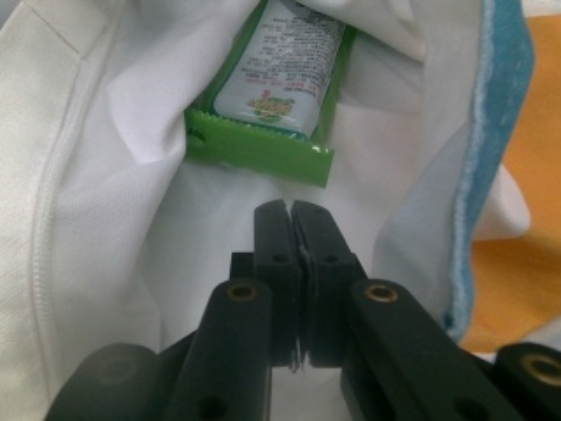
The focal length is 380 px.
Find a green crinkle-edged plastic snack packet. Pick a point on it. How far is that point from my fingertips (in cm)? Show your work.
Where the fingertips would meet: at (285, 232), depth ≈ 11.2 cm
Green crinkle-edged plastic snack packet: at (260, 118), depth ≈ 16.0 cm
Forward = object depth - fingertip depth = 16.0 - 11.2 = 4.8 cm
Right of the fingertips ≈ -0.7 cm
Down from the fingertips ≈ -4.5 cm
Distance = √(forward² + right² + down²) = √(4.8² + (-0.7)² + (-4.5)²) = 6.6 cm
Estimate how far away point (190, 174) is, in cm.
19.5
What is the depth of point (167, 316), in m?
0.169
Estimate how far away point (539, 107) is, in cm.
15.5
